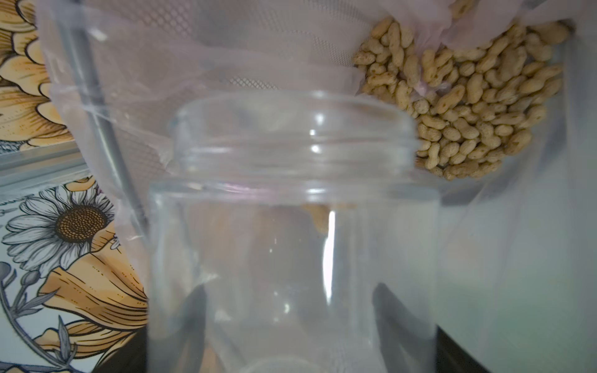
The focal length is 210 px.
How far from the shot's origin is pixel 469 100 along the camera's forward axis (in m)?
0.220

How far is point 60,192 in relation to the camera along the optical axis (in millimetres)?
308

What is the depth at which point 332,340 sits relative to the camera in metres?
0.067

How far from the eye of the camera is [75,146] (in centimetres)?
32.0

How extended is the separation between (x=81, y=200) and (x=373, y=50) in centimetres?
44.5

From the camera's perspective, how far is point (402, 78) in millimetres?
232

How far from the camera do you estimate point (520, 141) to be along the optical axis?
0.685 feet

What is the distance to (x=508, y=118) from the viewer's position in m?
0.206

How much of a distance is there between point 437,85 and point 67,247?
0.495 metres

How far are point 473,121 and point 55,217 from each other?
0.543 meters

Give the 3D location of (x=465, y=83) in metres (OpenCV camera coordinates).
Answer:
(0.182, -0.096, 0.219)

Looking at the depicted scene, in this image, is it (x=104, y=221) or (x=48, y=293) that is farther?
(x=104, y=221)

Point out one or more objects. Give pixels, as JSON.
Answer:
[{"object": "held jar", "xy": [290, 210]}]

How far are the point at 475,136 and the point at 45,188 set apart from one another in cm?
55.9

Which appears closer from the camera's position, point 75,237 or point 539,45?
point 539,45

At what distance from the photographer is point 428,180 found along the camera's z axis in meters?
0.274

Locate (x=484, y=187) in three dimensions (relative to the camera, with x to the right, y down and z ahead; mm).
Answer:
(226, 8, 245)
